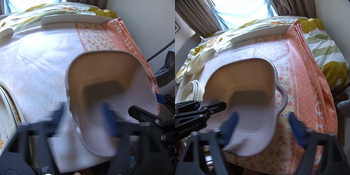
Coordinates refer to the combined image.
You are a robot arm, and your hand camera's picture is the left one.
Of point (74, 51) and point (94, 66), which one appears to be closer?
point (94, 66)

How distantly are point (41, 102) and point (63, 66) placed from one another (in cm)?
8.4

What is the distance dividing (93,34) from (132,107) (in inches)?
8.75

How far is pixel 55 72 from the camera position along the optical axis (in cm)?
15.3

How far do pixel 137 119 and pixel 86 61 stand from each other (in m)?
0.112

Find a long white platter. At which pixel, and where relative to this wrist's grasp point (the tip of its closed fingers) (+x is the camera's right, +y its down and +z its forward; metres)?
[73,18], offset (-0.037, -0.247, 0.066)

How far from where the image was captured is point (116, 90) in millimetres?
166

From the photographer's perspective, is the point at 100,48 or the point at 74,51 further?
the point at 100,48

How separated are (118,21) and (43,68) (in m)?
0.284

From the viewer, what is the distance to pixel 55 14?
1.219ft

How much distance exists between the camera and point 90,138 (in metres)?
0.129

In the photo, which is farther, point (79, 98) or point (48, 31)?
point (48, 31)

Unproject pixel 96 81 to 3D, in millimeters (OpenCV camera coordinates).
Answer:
(18, -11, 161)

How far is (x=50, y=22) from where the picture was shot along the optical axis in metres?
0.180

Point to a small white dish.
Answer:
(3,33)

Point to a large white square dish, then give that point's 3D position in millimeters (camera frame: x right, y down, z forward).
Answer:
(111,83), at (50, -8, 169)

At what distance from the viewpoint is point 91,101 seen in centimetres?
14.9

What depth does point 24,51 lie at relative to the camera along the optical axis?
5.79 inches

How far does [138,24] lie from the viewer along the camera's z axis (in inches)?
19.77

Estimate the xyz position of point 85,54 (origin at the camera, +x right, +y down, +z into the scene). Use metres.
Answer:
(-0.003, -0.044, 0.103)
